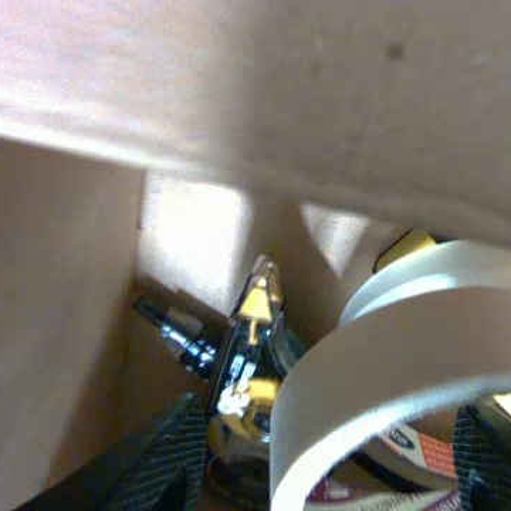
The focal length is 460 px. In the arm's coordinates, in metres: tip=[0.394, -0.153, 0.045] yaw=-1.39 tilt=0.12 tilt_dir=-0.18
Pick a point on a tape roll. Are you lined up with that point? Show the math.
Tape roll: pixel (459, 345)
Where the gripper would land: (321, 419)
Gap right in the image ≈ 0.024 m
Gap up in the image ≈ 0.021 m
Image right, in the arm's axes = (cos(yaw), sin(yaw)) = (cos(-1.39), sin(-1.39)) = (0.180, -0.984)
Image up, in the arm's axes = (-sin(yaw), cos(yaw)) = (0.984, 0.180)
Move = gap right × image right + gap up × image up = 0.024 × (0.180, -0.984) + 0.021 × (0.984, 0.180) = (0.025, -0.020) m
Target = tip + move = (0.394, -0.153) + (0.025, -0.020) = (0.419, -0.173) m
Distance to move = √(0.025² + (-0.020)²) = 0.032 m
Lined up (within 0.02 m)? 0.032 ≥ 0.02, so no
